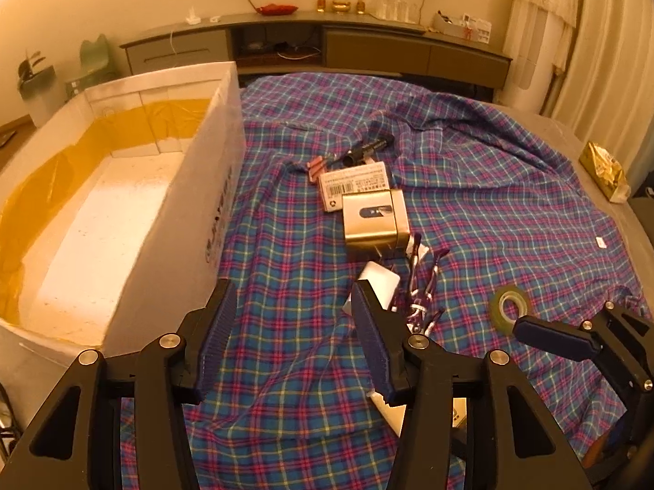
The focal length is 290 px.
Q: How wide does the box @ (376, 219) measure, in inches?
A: 2.0 inches
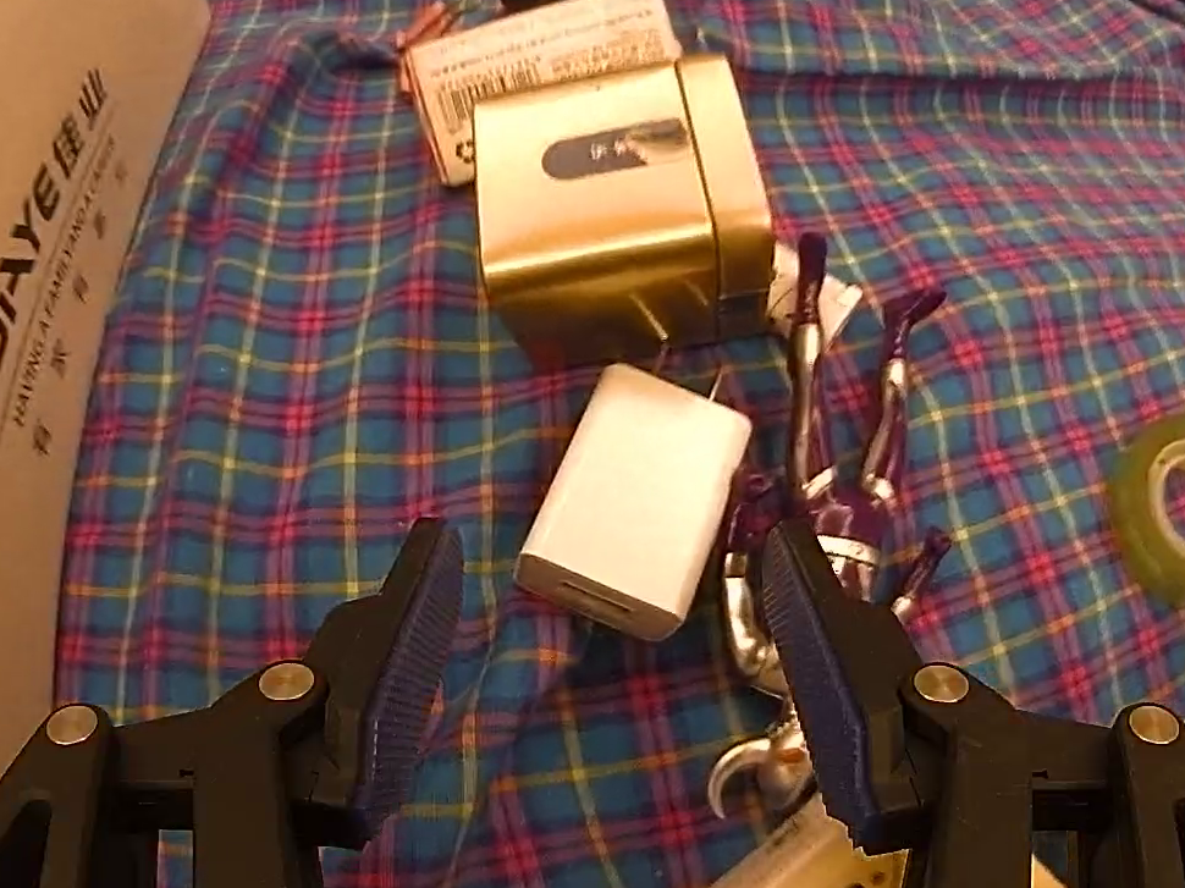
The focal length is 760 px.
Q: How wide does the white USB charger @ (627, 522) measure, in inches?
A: 1.2 inches
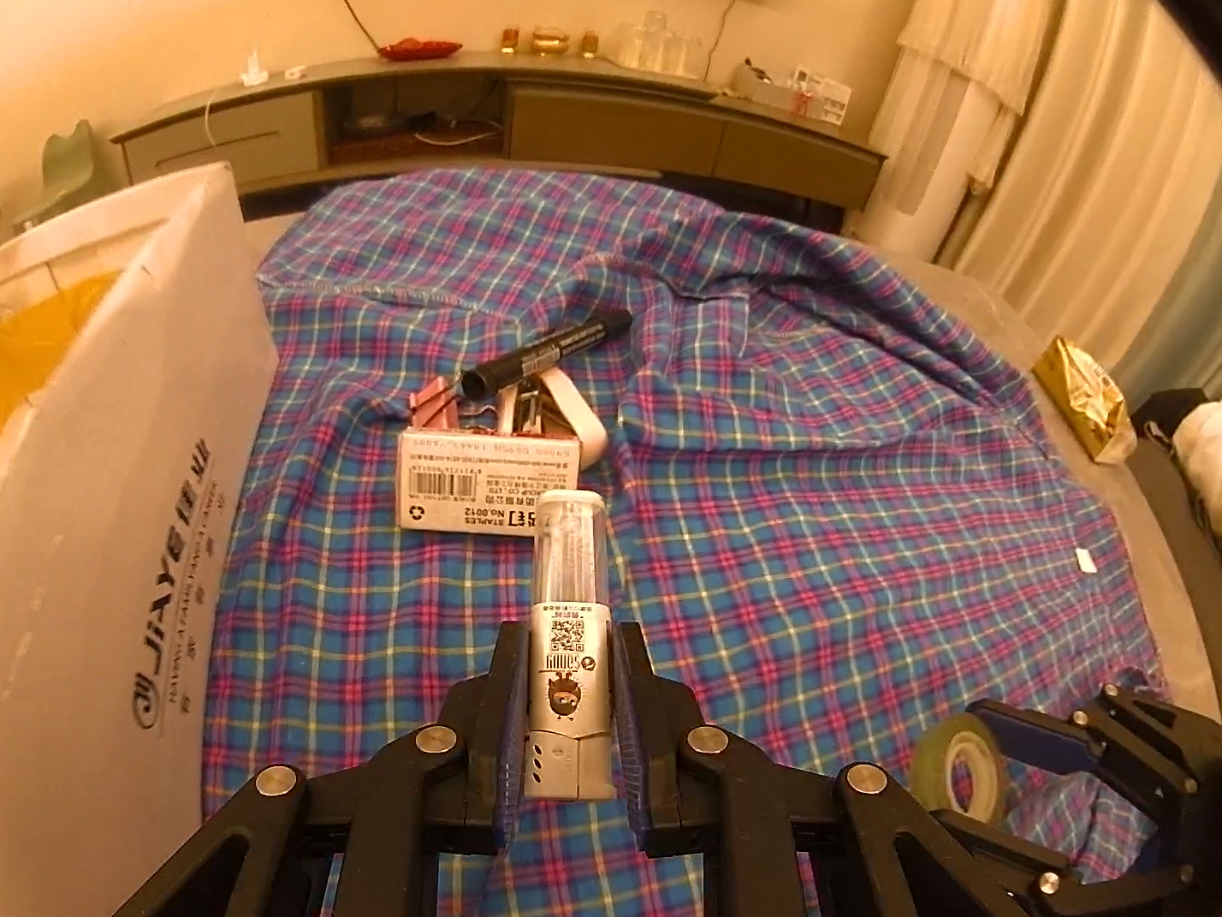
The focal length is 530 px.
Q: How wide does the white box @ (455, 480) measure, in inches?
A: 1.5 inches
